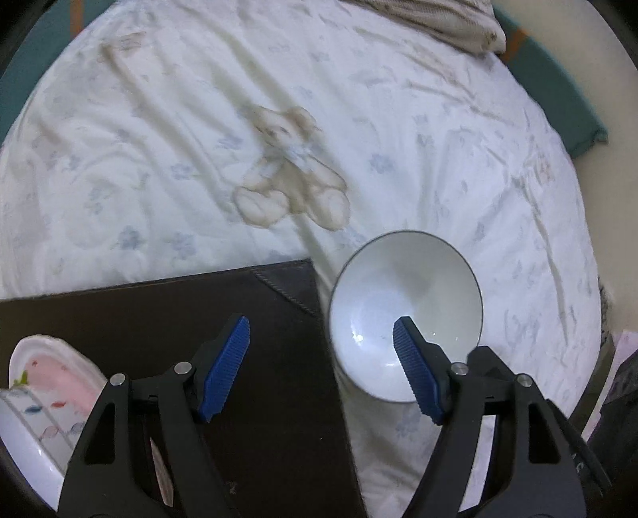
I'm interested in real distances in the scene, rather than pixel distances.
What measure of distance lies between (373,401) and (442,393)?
132 millimetres

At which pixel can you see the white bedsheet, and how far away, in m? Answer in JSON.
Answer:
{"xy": [199, 119], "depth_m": 0.197}

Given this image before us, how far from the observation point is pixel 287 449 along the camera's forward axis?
0.153 metres

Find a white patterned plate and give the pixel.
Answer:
[24, 434]

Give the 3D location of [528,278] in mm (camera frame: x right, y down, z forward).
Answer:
(280, 30, 241)

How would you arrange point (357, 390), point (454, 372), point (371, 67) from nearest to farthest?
point (454, 372), point (357, 390), point (371, 67)

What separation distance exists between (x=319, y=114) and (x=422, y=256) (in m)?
0.163

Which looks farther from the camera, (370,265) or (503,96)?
(503,96)

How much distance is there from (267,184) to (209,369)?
0.543 feet

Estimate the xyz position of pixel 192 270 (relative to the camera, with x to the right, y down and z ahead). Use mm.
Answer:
(-99, 11, 173)

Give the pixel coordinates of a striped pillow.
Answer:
(450,24)

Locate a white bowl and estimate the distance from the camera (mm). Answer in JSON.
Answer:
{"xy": [414, 295], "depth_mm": 197}

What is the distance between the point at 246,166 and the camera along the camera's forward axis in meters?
0.202

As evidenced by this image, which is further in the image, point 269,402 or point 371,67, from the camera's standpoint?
point 371,67

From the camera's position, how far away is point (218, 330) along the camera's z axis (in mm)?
167

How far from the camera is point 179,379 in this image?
0.064 m

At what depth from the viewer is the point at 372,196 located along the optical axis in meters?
0.207

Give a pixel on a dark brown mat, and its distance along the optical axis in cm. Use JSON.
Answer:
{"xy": [259, 358], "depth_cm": 16.9}

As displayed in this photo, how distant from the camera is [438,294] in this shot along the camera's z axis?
18.4 centimetres

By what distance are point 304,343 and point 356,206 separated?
11.9 centimetres

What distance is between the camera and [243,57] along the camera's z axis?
8.52 inches

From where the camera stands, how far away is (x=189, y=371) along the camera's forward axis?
69 mm

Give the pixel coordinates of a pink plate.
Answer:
(52,366)
